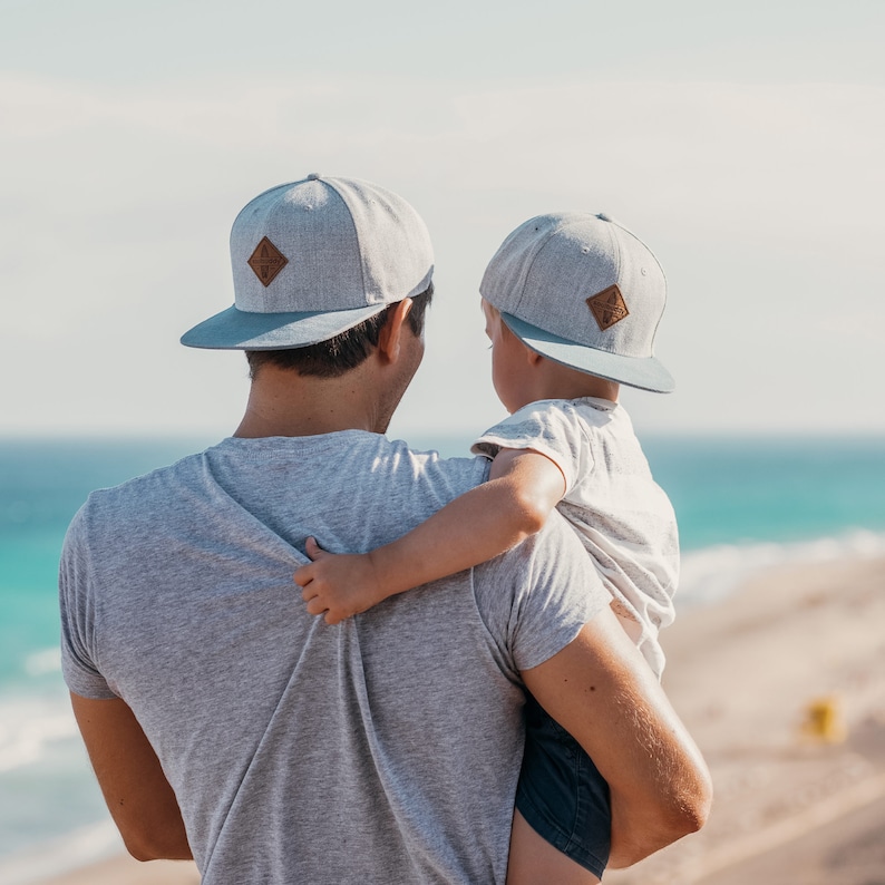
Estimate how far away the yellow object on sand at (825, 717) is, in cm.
1159.4
